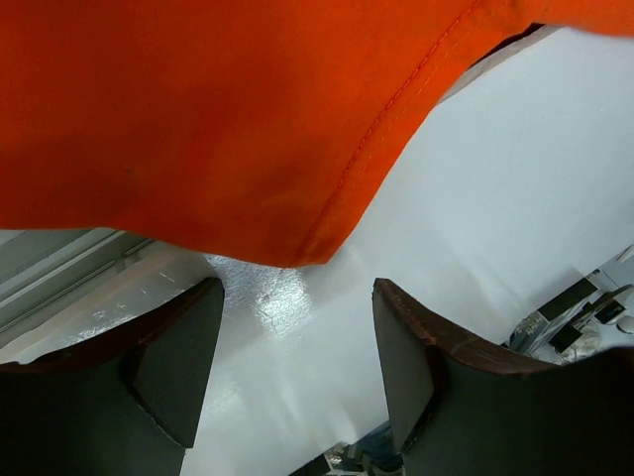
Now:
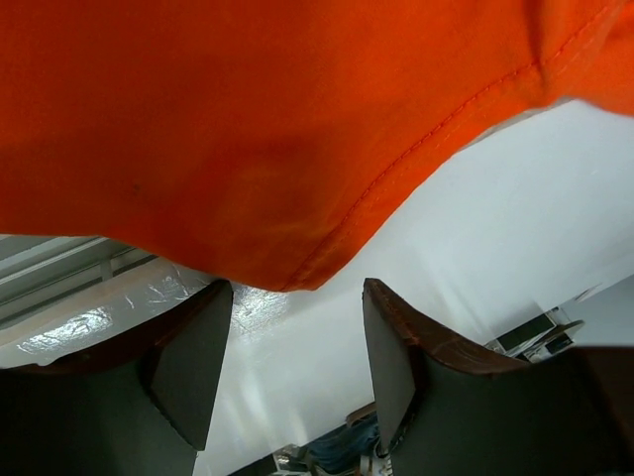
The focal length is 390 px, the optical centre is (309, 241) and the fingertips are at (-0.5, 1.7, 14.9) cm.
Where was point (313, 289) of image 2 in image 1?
[323, 262]
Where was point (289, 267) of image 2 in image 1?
[293, 239]
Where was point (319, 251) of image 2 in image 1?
[321, 220]
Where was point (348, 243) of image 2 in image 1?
[349, 208]
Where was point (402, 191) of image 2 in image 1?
[394, 147]
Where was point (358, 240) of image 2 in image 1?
[358, 204]
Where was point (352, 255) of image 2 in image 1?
[356, 221]
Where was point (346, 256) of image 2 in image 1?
[350, 222]
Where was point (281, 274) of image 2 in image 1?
[288, 248]
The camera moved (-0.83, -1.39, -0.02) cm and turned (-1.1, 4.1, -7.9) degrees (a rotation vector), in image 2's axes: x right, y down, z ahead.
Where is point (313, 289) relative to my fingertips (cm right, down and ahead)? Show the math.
Same point in image 1: (323, 262)
Lens distortion: small
Corrected for the turn = (323, 262) rotated by (1.1, -4.1, 7.9) degrees = (293, 254)
Parallax in y = 254 - 289 = -35 px
Pixels from centre = 254 - 241 = 13 px
Depth = (focal length · move down - pixels from centre · move ahead) / parallax = (390 · (-1.39) - 13 · (-0.02)) / (-35) = (-542.1 - (-0.26)) / (-35) = -541.84 / (-35) = 15.5 cm
Right of the camera = (x - centre x) · depth / focal length = (313 - 309) · 15.5 / 390 = 0.2 cm
Down from the camera = (y - centre y) · depth / focal length = (289 - 241) · 15.5 / 390 = 1.9 cm
From the fingertips = (right, down, depth) - fingertips = (0.2, 1.9, 15.5) - (-0.5, 1.7, 14.9) = (0.7, 0.2, 0.6) cm
If I closed now, would that point be between the fingertips? yes
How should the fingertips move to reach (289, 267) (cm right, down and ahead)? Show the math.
Same point in image 1: (293, 239)
Lens distortion: small
Corrected for the turn = (293, 239) rotated by (1.1, -4.1, 7.9) degrees = (266, 227)
Parallax in y = 227 - 267 = -40 px
Pixels from centre = 227 - 241 = -14 px
Depth = (focal length · move down - pixels from centre · move ahead) / parallax = (390 · (-1.39) - (-14) · (-0.02)) / (-40) = (-542.1 - 0.28) / (-40) = -542.38 / (-40) = 13.6 cm
Right of the camera = (x - centre x) · depth / focal length = (289 - 309) · 13.6 / 390 = -0.7 cm
Down from the camera = (y - centre y) · depth / focal length = (267 - 241) · 13.6 / 390 = 0.9 cm
From the fingertips = (right, down, depth) - fingertips = (-0.7, 0.9, 13.6) - (-0.5, 1.7, 14.9) = (-0.2, -0.8, -1.3) cm
If I closed now, would that point be between the fingertips? maybe
